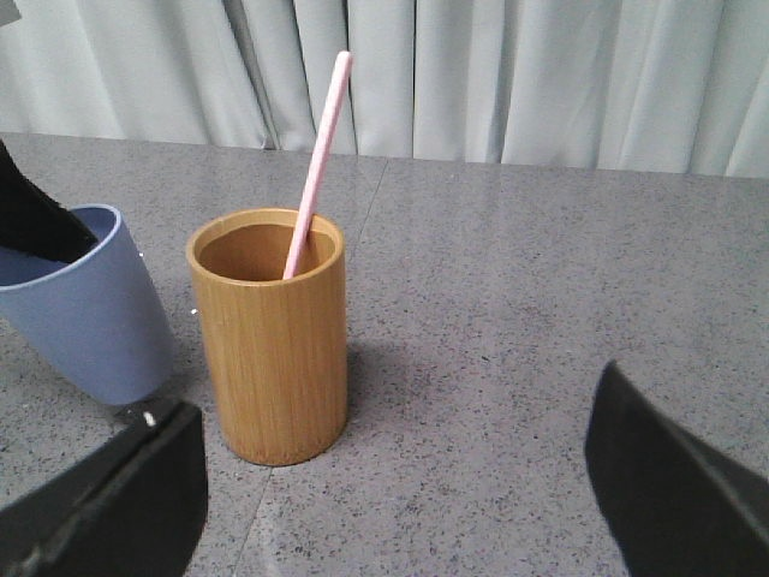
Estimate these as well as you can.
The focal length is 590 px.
Query: Is the breadth of the cup at 273,331 smaller than 3 cm? (yes/no)
Result: no
Query: Sanity check: how long is the cup at 273,331 really, in centimetres?
Result: about 14.9 cm
Query: In the actual world, the cup at 273,331 is how far from the pale pink chopstick at 338,89, in centimetres?
Result: about 13.3 cm
